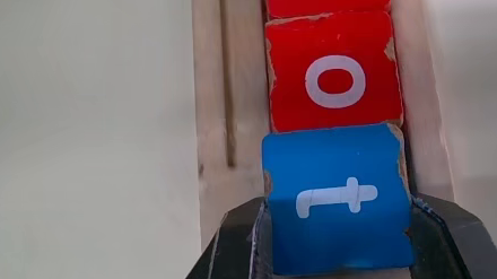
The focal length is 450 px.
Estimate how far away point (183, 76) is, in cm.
11.9
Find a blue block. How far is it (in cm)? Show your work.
Pixel: (339, 200)
Edges: (332, 129), (344, 269)
Size in the image = √((344 - 332)² + (269 - 129)²) = 141 px
True size ≈ 3.0 cm
Distance from the camera = focal length · true size / size in the image = 450 · 3.0 / 141 = 9.6 cm
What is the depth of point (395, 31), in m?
0.113
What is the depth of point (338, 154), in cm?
9.5
